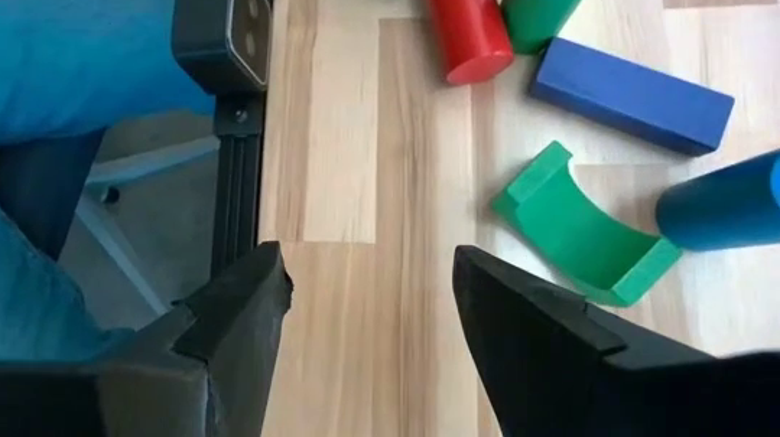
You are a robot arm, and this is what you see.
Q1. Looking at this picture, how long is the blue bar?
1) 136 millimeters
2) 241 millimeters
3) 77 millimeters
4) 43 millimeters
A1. 3

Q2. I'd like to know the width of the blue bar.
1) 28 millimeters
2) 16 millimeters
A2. 1

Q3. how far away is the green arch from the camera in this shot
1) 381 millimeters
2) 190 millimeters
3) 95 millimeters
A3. 2

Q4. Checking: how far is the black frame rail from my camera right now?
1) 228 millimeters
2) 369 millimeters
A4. 1

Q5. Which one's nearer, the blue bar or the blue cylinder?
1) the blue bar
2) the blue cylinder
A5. 2

